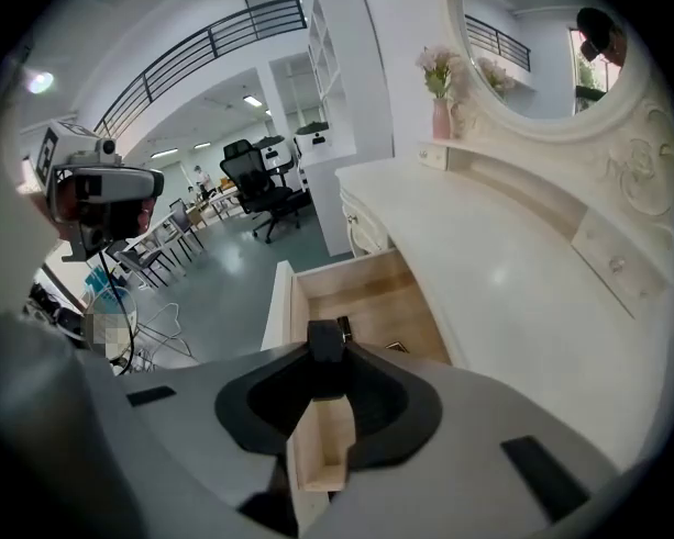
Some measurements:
(1) dist the spot at column 254, row 133 to the open drawer at column 284, row 305, in cm? Leave out the unit.
Solution: 563.6
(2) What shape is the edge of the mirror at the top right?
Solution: The mirror has a curved, rounded edge.
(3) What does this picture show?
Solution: A fisheye view from a gripper shows a white dressing table with a mirror and a pulled-out drawer, with desks and chairs in a large room behind it.
(4) Say which is more distant from the camera: the open drawer at column 284, row 305 or the spot at column 299, row 254.
Solution: spot at column 299, row 254
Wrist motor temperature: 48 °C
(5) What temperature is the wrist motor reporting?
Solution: 48 °C
(6) Work out how far the spot at column 355, row 319 is from the camera's viewpoint. I need it in cm. Leave out the unit.
Solution: 30.5
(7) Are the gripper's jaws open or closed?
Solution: They look closed
